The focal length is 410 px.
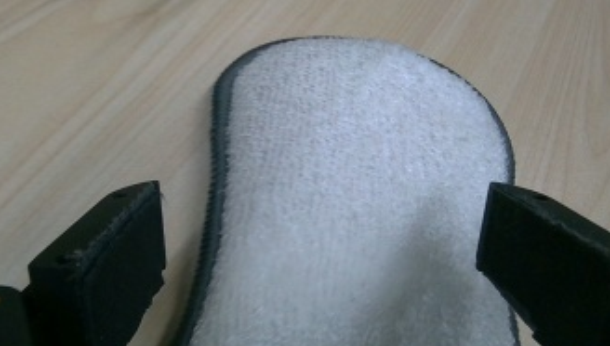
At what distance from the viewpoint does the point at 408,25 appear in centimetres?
17.3

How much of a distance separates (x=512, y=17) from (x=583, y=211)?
0.307ft

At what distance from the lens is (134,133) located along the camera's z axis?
0.126m

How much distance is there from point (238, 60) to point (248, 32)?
0.052 feet

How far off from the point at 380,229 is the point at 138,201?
59mm

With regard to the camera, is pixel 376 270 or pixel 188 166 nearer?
pixel 376 270

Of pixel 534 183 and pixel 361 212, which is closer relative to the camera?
pixel 361 212

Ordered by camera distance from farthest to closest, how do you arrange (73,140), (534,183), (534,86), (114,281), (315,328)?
(534,86)
(534,183)
(73,140)
(315,328)
(114,281)

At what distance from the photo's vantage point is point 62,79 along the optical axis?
0.129 m

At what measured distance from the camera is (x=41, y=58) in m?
0.131

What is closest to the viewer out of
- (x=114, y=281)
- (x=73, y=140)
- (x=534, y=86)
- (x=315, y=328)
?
(x=114, y=281)

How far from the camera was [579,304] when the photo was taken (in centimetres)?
6.8

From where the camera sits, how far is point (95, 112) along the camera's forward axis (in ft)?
0.416

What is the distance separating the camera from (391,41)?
0.167 metres

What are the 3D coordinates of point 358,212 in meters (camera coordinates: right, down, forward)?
(0.014, 0.010, 0.106)

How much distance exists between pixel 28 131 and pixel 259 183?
76 millimetres

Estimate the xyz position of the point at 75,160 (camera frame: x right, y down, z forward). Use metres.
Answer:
(-0.069, -0.004, 0.118)

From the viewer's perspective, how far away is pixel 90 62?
134 millimetres

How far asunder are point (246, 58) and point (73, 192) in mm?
73

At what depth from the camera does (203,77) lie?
141 mm

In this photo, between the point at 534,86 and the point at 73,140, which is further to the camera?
the point at 534,86

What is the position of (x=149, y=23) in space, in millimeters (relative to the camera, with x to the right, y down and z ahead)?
(-57, -55, 146)
